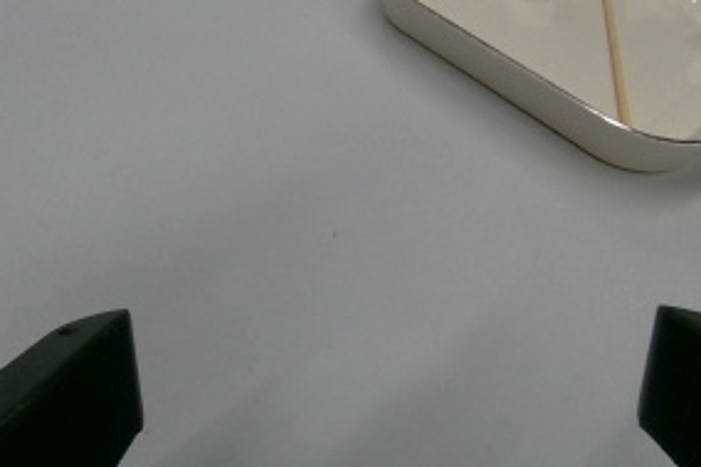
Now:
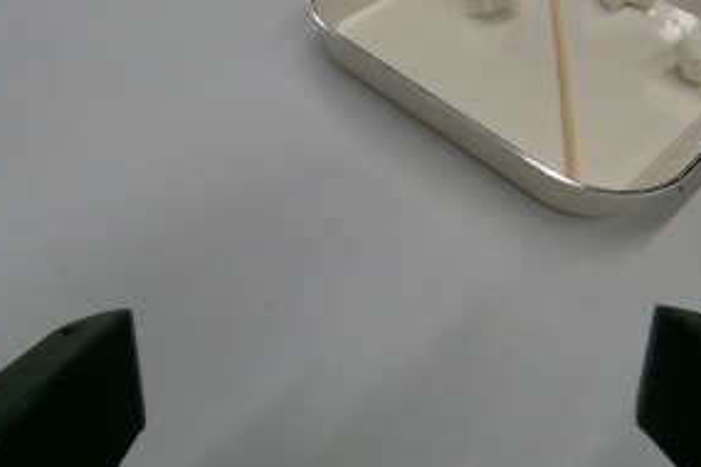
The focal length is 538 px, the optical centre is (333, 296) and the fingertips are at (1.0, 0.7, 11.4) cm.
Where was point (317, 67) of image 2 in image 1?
[376, 30]
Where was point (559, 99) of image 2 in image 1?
[609, 66]
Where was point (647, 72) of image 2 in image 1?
[695, 48]
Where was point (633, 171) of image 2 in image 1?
[684, 131]
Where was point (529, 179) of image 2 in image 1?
[585, 129]
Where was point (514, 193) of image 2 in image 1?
[570, 149]
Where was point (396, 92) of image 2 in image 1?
[455, 49]
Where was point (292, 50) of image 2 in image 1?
[352, 13]
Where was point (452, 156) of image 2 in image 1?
[507, 111]
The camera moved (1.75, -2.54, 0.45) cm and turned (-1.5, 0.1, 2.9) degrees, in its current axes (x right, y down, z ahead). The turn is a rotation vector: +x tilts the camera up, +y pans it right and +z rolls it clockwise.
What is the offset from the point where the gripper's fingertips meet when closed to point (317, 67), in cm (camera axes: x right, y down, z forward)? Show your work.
Match in image 1: (376, 30)
Lens distortion: small
Corrected for the turn = (376, 30) rotated by (1.5, -0.1, -2.9) degrees = (362, 10)
Shift in y = 10 - 67 = -57 px
Pixels from centre = 10 - 296 = -286 px
Depth = (focal length · move down - pixels from centre · move ahead) / shift = (538 · (-2.54) - (-286) · 0.45) / (-57) = (-1366.52 - (-128.7)) / (-57) = -1237.82 / (-57) = 21.7 cm
Right of the camera = (x - centre x) · depth / focal length = (317 - 333) · 21.7 / 538 = -0.6 cm
Down from the camera = (y - centre y) · depth / focal length = (67 - 296) · 21.7 / 538 = -9.2 cm
Offset = (right, down, depth) - fingertips = (-0.6, -9.2, 21.7) - (1.0, 0.7, 11.4) = (-1.6, -9.9, 10.3) cm
Between the fingers? no
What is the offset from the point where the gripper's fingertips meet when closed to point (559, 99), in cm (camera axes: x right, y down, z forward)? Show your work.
Match in image 1: (609, 66)
Lens distortion: small
Corrected for the turn = (609, 66) rotated by (1.5, -0.1, -2.9) degrees = (599, 35)
Shift in y = 35 - 99 = -64 px
Pixels from centre = 35 - 296 = -261 px
Depth = (focal length · move down - pixels from centre · move ahead) / shift = (538 · (-2.54) - (-261) · 0.45) / (-64) = (-1366.52 - (-117.45)) / (-64) = -1249.07 / (-64) = 19.5 cm
Right of the camera = (x - centre x) · depth / focal length = (559 - 333) · 19.5 / 538 = 8.2 cm
Down from the camera = (y - centre y) · depth / focal length = (99 - 296) · 19.5 / 538 = -7.1 cm
Offset = (right, down, depth) - fingertips = (8.2, -7.1, 19.5) - (1.0, 0.7, 11.4) = (7.2, -7.8, 8.1) cm
Between the fingers? no
